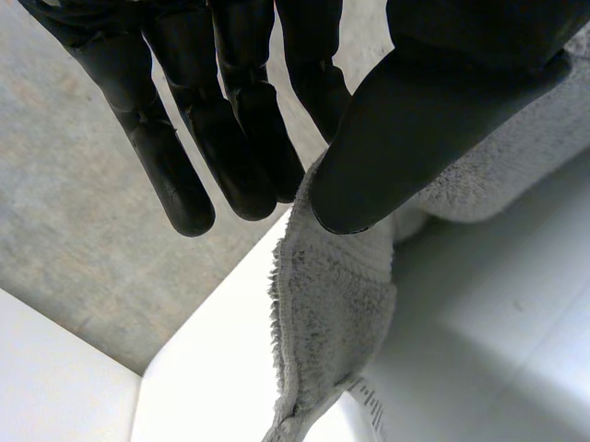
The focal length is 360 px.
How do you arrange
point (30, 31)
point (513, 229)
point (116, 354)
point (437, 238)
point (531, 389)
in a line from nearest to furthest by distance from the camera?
point (531, 389) < point (513, 229) < point (437, 238) < point (30, 31) < point (116, 354)

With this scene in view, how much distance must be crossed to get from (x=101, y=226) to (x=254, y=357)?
384 mm

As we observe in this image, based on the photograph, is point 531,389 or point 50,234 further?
point 50,234

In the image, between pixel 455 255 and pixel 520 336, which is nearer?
pixel 520 336

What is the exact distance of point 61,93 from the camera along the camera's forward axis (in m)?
0.57

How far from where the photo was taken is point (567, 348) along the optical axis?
0.19 m

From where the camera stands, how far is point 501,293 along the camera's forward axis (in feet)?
0.78

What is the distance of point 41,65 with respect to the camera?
21.87 inches

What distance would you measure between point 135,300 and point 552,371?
2.086ft

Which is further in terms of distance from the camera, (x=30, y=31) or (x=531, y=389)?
(x=30, y=31)

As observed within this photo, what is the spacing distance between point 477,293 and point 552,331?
0.06 meters

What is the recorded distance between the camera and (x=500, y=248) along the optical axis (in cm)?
26.3

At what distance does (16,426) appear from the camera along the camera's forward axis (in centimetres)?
41.1

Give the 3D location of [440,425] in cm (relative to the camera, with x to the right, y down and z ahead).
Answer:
(8.3, 11.6, 20.6)

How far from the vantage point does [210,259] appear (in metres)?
0.68

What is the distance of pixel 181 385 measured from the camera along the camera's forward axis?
0.51 metres

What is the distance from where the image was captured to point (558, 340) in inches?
7.64

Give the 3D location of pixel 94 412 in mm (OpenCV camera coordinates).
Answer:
(-285, 267, 508)

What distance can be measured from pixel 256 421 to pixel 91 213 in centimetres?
46.4

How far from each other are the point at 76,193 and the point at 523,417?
2.145 ft

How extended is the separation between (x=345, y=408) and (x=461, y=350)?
9.3 cm

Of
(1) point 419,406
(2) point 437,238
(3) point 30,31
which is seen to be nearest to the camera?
(1) point 419,406

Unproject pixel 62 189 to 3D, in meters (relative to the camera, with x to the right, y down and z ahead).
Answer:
(-0.385, -0.058, 0.592)
